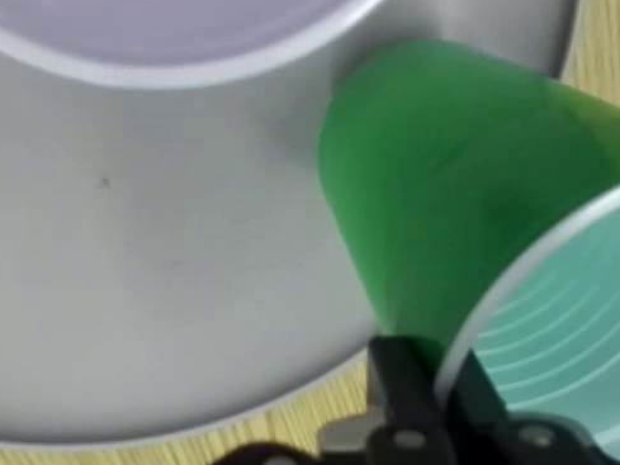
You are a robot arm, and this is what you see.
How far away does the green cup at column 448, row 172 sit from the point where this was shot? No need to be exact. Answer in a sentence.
Measured from the camera, the green cup at column 448, row 172 is 0.18m away.
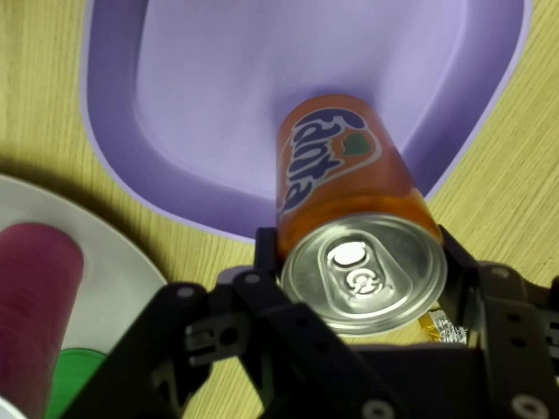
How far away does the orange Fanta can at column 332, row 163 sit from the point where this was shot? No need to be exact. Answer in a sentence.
Measured from the camera, the orange Fanta can at column 332, row 163 is 0.16m away.
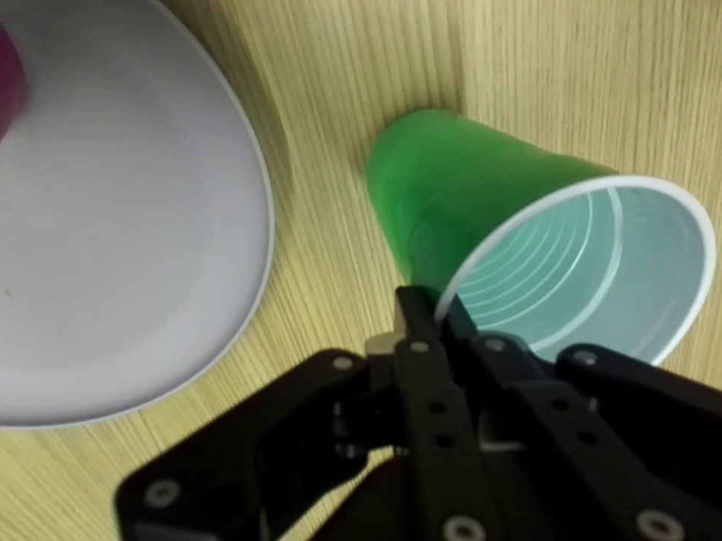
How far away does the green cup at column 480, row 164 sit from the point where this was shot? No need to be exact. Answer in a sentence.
Measured from the camera, the green cup at column 480, row 164 is 0.18m away.
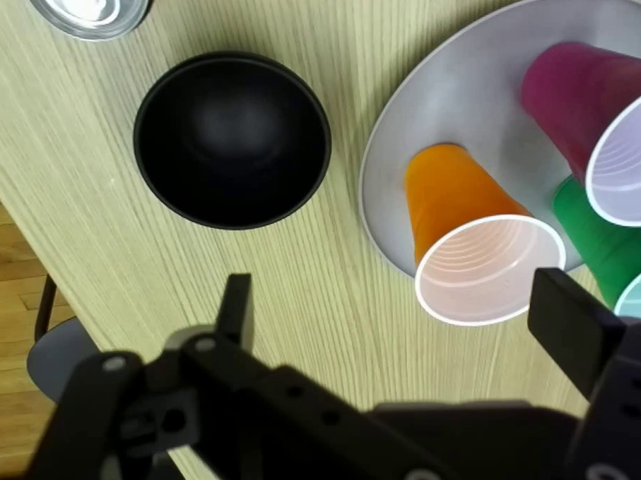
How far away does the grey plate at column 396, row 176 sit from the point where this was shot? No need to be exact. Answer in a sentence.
Measured from the camera, the grey plate at column 396, row 176 is 0.41m away.
